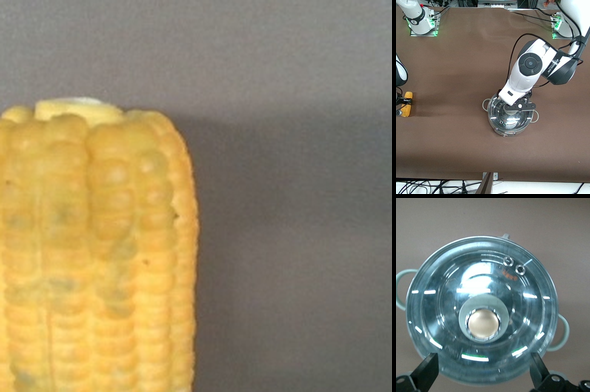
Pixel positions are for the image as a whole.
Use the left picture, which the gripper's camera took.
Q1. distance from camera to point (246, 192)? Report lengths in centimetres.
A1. ~15.7 cm

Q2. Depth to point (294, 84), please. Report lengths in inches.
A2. ~6.0 in

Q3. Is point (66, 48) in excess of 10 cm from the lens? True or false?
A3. true

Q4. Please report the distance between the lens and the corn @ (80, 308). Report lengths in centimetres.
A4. ~11.2 cm

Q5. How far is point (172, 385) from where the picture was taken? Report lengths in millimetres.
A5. ~125 mm

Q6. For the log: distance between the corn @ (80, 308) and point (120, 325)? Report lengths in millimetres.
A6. ~9 mm

